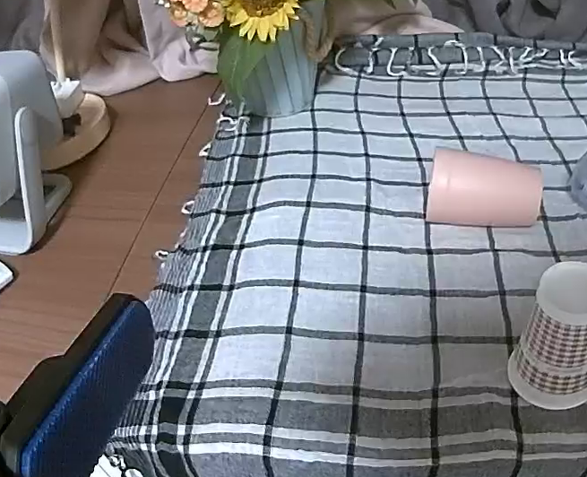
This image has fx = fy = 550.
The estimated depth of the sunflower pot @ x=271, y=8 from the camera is 55.1 centimetres.
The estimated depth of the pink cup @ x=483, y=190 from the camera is 47.9 centimetres.
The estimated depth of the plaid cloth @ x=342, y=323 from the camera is 45.1 centimetres.
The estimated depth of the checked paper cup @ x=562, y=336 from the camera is 32.1 centimetres.
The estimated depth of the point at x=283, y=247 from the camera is 52.6 centimetres.
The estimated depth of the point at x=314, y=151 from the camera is 64.7 centimetres.
